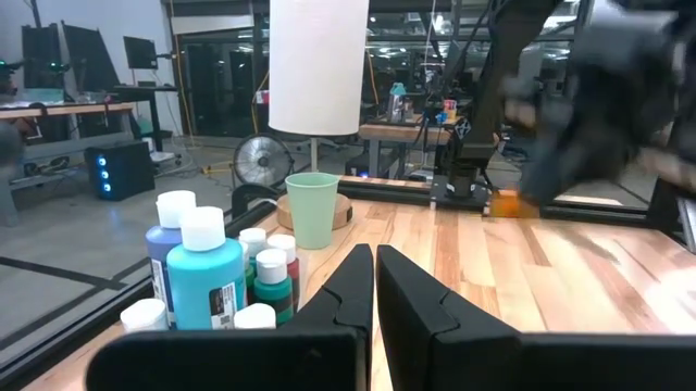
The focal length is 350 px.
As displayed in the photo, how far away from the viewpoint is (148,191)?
11.329 ft

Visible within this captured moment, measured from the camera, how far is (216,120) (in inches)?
188.97

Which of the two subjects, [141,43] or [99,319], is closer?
[99,319]

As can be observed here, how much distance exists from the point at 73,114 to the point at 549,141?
12.493 feet

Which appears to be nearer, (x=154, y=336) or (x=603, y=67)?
(x=154, y=336)

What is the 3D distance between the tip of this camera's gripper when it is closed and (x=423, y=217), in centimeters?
58.5

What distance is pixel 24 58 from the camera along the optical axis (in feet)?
10.64

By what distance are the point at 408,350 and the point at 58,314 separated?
219.2 cm

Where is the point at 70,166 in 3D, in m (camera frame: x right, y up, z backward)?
(-2.585, 0.293, -3.210)

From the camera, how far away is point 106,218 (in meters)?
2.79

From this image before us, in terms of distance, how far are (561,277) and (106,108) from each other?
377.1cm

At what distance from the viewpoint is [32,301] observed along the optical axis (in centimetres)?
176.6

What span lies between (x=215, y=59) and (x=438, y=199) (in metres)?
4.69

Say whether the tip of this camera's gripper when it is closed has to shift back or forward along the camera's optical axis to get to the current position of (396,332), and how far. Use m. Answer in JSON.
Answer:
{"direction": "back", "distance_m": 0.030}

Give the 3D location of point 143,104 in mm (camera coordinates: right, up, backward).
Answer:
(-2134, 964, -3591)

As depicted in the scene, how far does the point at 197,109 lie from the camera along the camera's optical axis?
4.77 meters

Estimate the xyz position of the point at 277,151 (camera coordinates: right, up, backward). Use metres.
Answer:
(-0.638, 0.412, -3.092)

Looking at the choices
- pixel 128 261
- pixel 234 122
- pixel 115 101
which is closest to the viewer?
pixel 128 261

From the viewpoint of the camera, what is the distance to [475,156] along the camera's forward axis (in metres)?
0.70

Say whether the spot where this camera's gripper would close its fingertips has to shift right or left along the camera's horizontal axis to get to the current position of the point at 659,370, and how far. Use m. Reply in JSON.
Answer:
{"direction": "right", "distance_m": 0.022}

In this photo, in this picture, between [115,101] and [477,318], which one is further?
[115,101]

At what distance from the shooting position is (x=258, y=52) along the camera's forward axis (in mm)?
4552

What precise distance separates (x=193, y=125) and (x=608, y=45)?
5.21 meters

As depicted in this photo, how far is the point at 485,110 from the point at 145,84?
3.84 metres

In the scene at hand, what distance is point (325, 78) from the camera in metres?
0.54

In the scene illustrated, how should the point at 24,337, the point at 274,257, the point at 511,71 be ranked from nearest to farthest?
1. the point at 274,257
2. the point at 511,71
3. the point at 24,337

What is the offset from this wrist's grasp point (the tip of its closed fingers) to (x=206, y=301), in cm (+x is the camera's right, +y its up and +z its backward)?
(-10.8, -5.1, -12.8)
